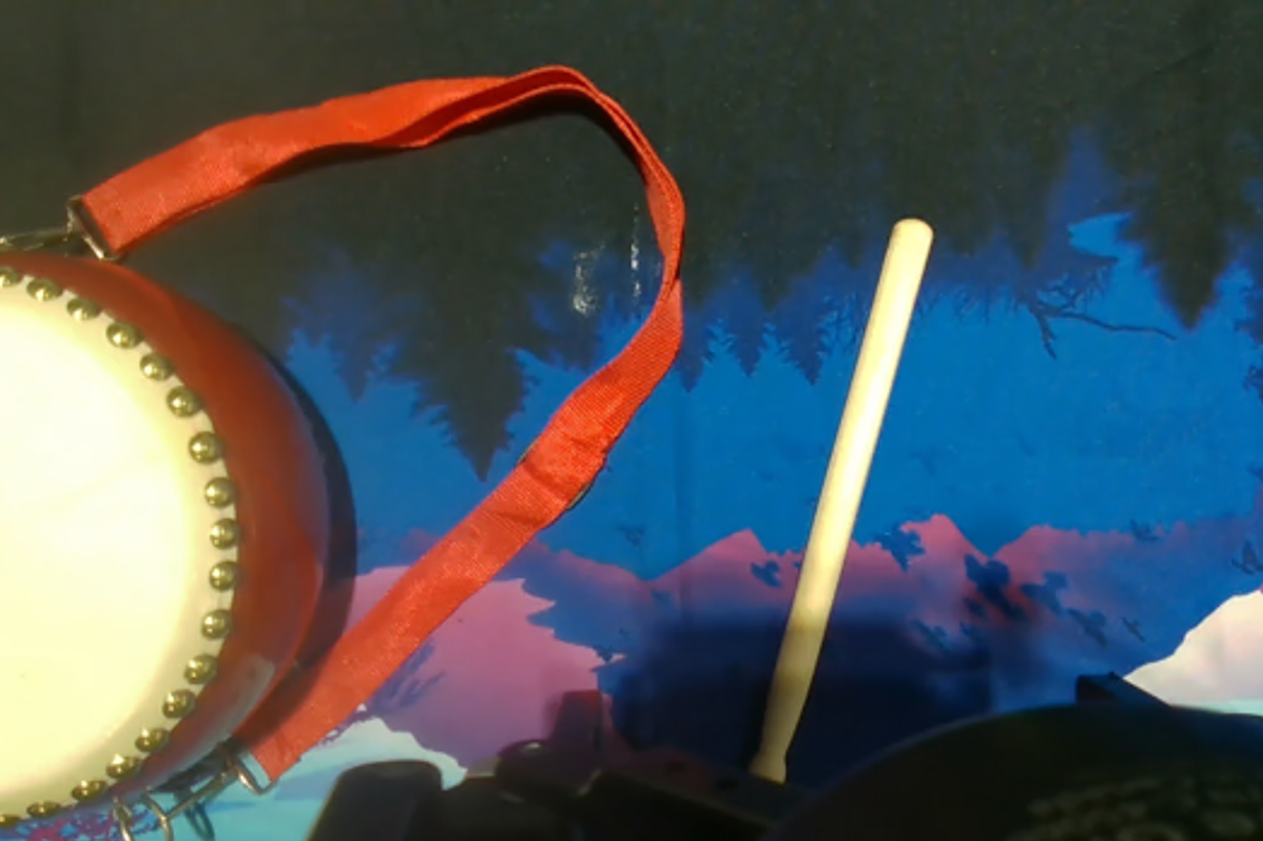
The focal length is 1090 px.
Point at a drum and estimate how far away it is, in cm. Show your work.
Pixel: (92, 478)
Edge pixels: (95, 261), (95, 806)
Apparent span = 806 - 261 = 545 px
Actual span ≈ 16.8 cm
Distance from the camera = focal length * actual span / apparent span = 1090 * 16.8 / 545 = 33.6 cm
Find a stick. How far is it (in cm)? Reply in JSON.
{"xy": [912, 232], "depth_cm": 41.9}
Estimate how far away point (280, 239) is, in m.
0.423
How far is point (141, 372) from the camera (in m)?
0.318
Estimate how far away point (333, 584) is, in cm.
42.7
